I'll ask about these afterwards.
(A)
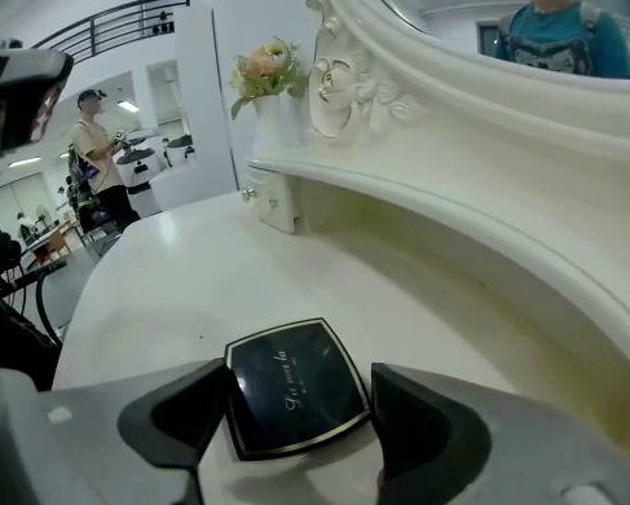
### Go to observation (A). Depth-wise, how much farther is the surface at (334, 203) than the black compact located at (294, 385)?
around 16.2 cm

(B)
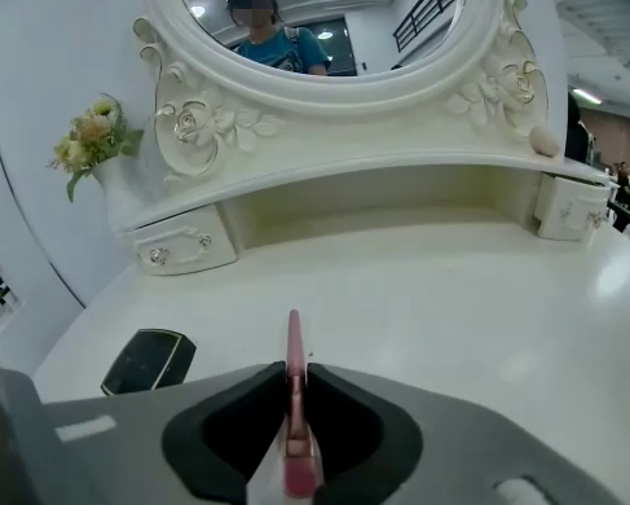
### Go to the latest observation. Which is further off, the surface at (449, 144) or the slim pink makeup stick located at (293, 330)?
the surface at (449, 144)

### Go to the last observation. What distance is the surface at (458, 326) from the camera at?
around 11.3 cm

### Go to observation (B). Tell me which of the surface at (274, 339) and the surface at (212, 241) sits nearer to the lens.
the surface at (274, 339)

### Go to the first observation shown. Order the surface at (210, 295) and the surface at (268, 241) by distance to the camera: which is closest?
the surface at (210, 295)

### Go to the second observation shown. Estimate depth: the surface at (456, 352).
around 9.9 cm

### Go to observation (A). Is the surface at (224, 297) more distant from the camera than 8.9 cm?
yes

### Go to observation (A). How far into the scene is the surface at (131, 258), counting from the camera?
around 21.8 cm

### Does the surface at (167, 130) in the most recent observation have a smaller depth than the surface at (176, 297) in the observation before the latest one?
no

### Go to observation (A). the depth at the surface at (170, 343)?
around 11.3 cm

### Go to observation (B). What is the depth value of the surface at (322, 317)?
around 14.1 cm

